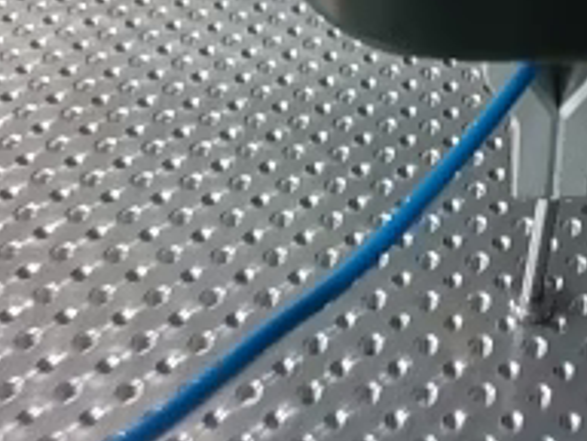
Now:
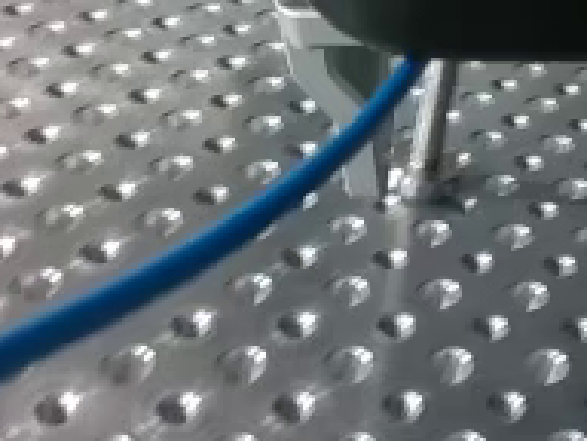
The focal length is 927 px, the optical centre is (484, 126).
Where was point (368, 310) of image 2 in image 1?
[495, 407]
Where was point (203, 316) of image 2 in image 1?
[400, 411]
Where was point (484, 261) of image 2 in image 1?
[568, 367]
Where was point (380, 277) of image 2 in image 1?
[502, 382]
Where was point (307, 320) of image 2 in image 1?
[459, 414]
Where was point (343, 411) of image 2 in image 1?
out of view
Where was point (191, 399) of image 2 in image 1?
out of view
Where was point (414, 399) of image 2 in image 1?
out of view
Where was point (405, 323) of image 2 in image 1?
[517, 415]
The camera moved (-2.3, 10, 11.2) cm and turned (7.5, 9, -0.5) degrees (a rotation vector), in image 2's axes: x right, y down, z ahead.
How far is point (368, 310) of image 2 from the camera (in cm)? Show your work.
Match in image 1: (495, 407)
Lens distortion: small
With the camera's turn undone = (495, 407) rotated by (-7.5, -9, 0.5) degrees = (342, 549)
Parallax in y = 549 − 310 = 239 px
Pixels from centre = 549 − 126 = 423 px
Depth = (focal length × move down − pixels from centre × move ahead) ÷ parallax = (927 × 10 − 423 × 11.2) ÷ 239 = (9270 − 4737.6) ÷ 239 = 4532.4 ÷ 239 = 19.0 cm
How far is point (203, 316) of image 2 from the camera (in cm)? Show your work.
Match in image 1: (400, 411)
Lens distortion: small
With the camera's turn undone = (400, 411) rotated by (-7.5, -9, 0.5) degrees = (238, 559)
Parallax in y = 559 − 316 = 243 px
Pixels from centre = 559 − 126 = 433 px
Depth = (focal length × move down − pixels from centre × move ahead) ÷ parallax = (927 × 10 − 433 × 11.2) ÷ 243 = (9270 − 4849.6) ÷ 243 = 4420.4 ÷ 243 = 18.2 cm
